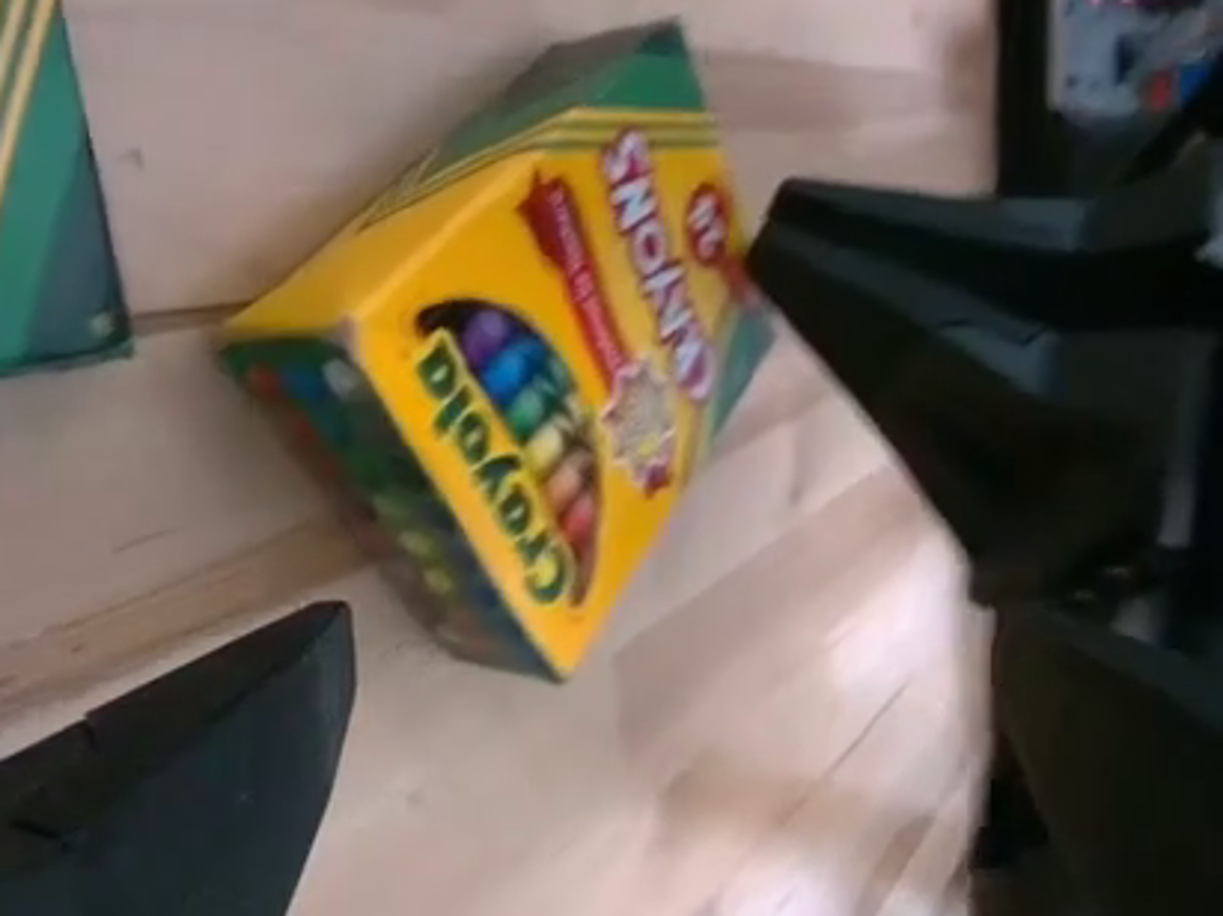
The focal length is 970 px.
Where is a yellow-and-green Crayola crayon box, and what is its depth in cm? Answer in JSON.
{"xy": [504, 352], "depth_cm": 14.4}
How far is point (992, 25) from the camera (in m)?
0.397
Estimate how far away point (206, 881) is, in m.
0.074
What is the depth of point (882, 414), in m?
0.184
